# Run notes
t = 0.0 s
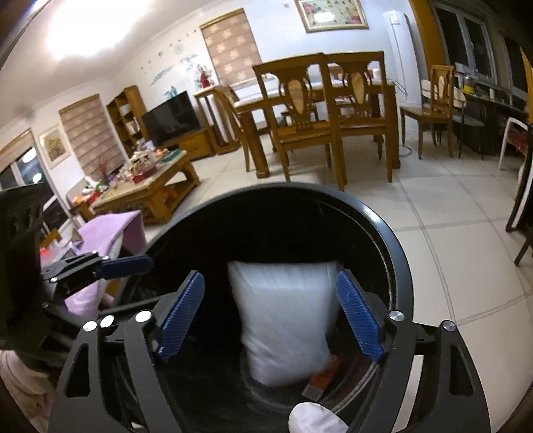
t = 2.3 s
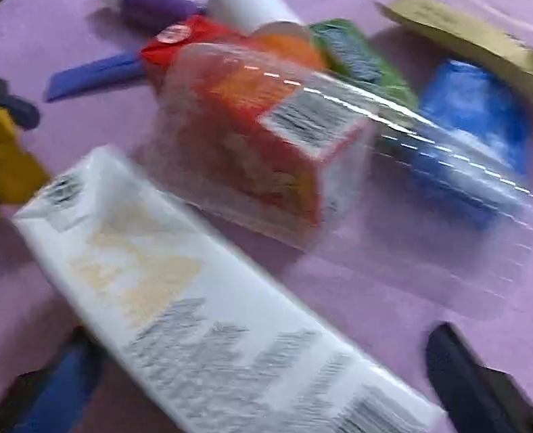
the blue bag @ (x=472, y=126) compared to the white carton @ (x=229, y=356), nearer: the white carton
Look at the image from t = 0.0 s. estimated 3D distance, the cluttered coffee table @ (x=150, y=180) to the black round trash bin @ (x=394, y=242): 1.91 metres
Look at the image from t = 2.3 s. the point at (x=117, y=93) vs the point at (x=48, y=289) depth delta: 0.06 metres
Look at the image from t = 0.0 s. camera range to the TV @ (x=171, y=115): 2.88 metres
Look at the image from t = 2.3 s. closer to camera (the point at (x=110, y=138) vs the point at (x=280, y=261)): the point at (x=280, y=261)
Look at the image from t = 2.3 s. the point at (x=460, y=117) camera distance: 0.16 metres
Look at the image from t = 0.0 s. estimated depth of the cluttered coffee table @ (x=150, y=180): 1.62 metres
